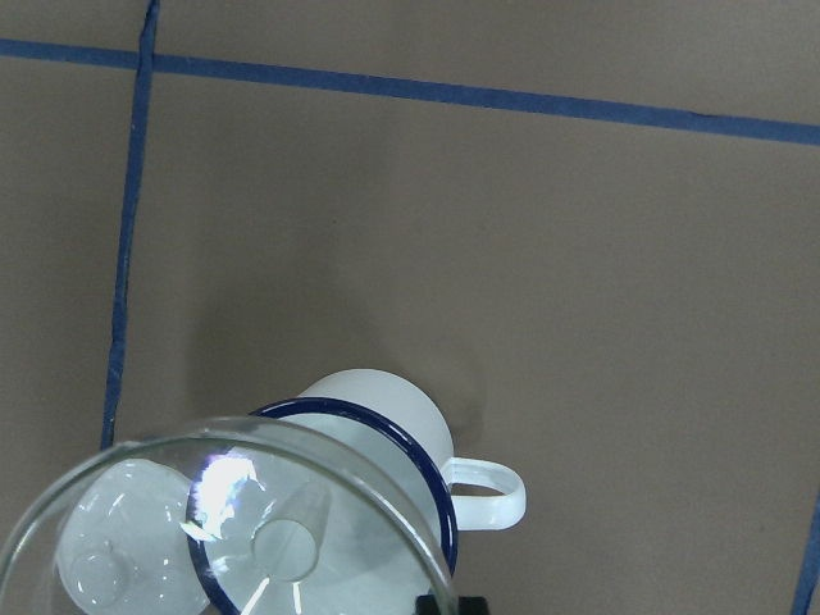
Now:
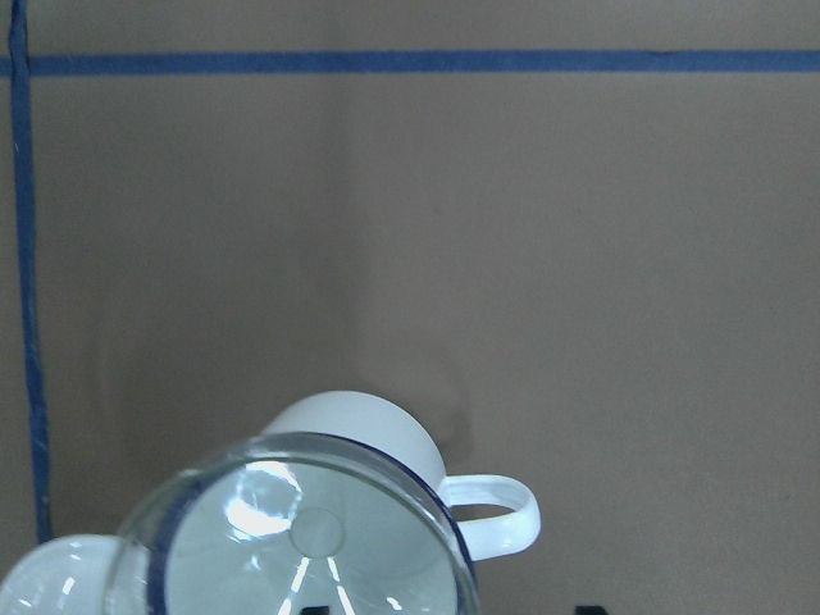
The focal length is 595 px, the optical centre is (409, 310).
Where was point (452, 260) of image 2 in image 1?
[487, 273]
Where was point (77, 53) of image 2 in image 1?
[194, 53]
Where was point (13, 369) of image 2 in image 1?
[106, 312]
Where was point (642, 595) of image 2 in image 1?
[613, 593]
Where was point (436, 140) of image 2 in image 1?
[488, 166]
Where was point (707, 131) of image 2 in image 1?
[734, 190]
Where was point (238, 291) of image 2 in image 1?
[300, 273]
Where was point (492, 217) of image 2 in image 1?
[528, 240]
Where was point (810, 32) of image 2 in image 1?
out of view
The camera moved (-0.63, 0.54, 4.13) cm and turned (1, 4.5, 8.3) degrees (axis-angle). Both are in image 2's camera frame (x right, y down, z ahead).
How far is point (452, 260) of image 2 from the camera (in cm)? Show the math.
Same point in image 1: (487, 273)
Lens distortion: small
Without the rotation = (487, 273) rotated by (-1, -4.5, -8.3) degrees = (435, 276)
Disparity in x = 435 - 452 = -17 px
Pixels from centre = 435 - 409 = 26 px
Depth = (focal length * move right - pixels from centre * move ahead) / disparity = (595 * (-0.63) - 26 * 4.13) / (-17) = (-374.85 - 107.38) / (-17) = -482.23 / (-17) = 28.4 cm
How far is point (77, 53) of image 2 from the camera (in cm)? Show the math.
Same point in image 1: (194, 53)
Lens distortion: small
Without the rotation = (194, 53) rotated by (-1, -4.5, -8.3) degrees = (106, 95)
Disparity in y = 95 - 53 = 42 px
Pixels from centre = 95 - 310 = -215 px
Depth = (focal length * move down - pixels from centre * move ahead) / disparity = (595 * 0.54 - (-215) * 4.13) / 42 = (321.3 - (-887.95)) / 42 = 1209.25 / 42 = 28.8 cm
